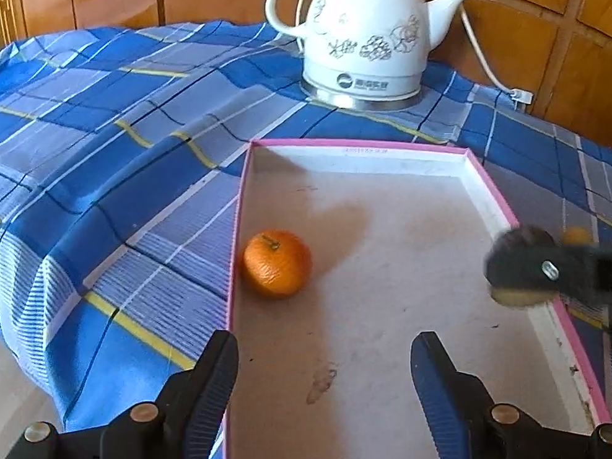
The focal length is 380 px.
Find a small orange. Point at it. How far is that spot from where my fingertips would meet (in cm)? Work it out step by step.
Where the fingertips would meet: at (322, 337), depth ≈ 13.1 cm
Small orange: at (275, 257), depth ≈ 20.1 cm
Forward = object depth − fingertip depth = 20.1 − 13.1 = 7.0 cm
Right of the fingertips ≈ -2.5 cm
Down from the fingertips ≈ -2.4 cm
Straight-line distance = √(forward² + right² + down²) = √(7.0² + (-2.5)² + (-2.4)²) = 7.8 cm
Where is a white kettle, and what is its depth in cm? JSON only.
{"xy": [368, 33], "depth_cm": 35.8}
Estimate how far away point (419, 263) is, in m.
0.250
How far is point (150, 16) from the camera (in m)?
0.692
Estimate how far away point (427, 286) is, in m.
0.238
